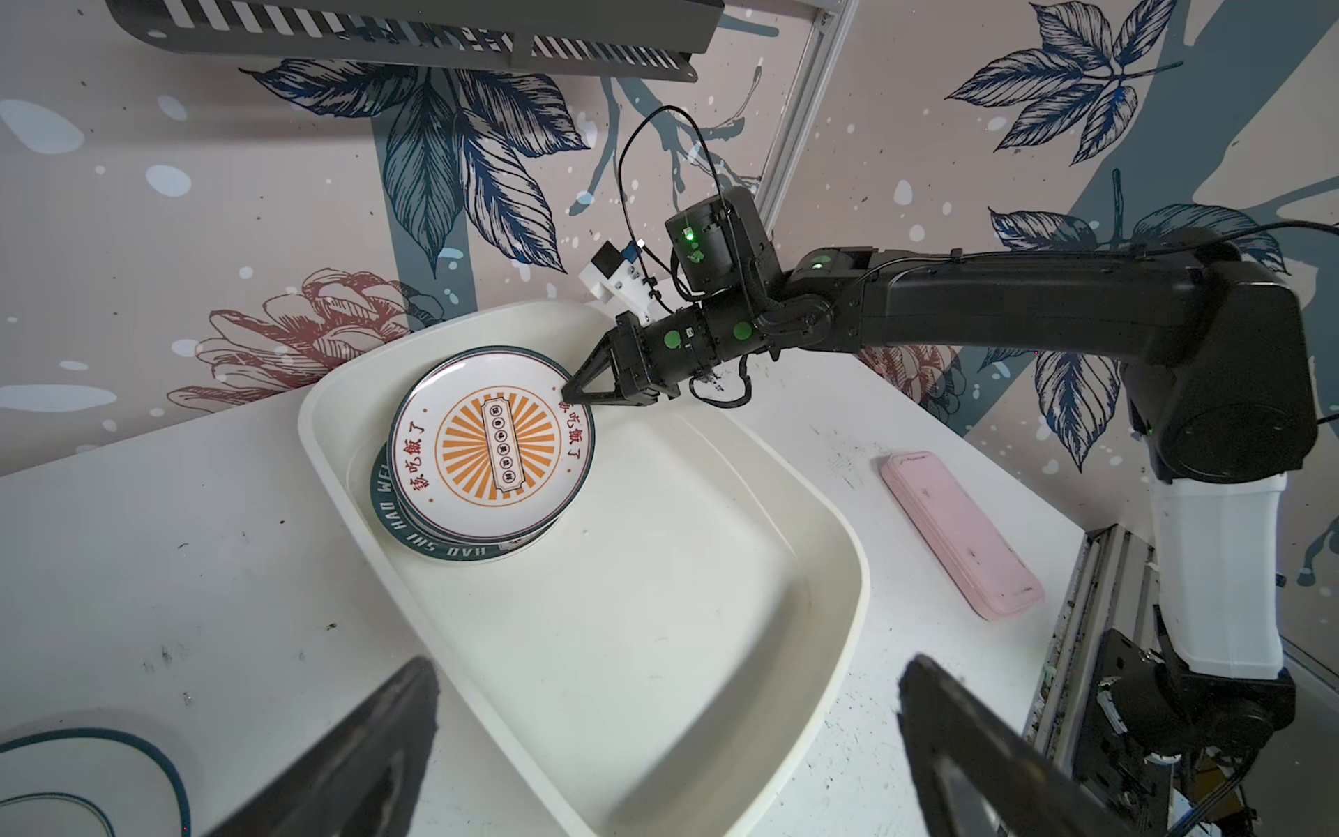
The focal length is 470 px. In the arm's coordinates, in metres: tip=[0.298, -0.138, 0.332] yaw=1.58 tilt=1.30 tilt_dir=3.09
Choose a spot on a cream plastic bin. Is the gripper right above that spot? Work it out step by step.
Cream plastic bin: pixel (644, 652)
Spot straight below the gripper: below the image
Error right in the image ≈ 0.051 m
Error up in the image ≈ 0.133 m
Image right, in the arm's axes = (cos(yaw), sin(yaw)) = (cos(1.58), sin(1.58)) = (-0.009, 1.000)
Image up, in the arm's axes = (-sin(yaw), cos(yaw)) = (-1.000, -0.009)
Move = error right × image right + error up × image up = 0.051 × (-0.009, 1.000) + 0.133 × (-1.000, -0.009) = (-0.133, 0.050) m
New position = tip + move = (0.298, -0.138) + (-0.133, 0.050) = (0.165, -0.088) m
Length of the move = √((-0.133)² + 0.050²) = 0.142 m
Lined up (within 0.02 m)? 0.142 ≥ 0.02, so no
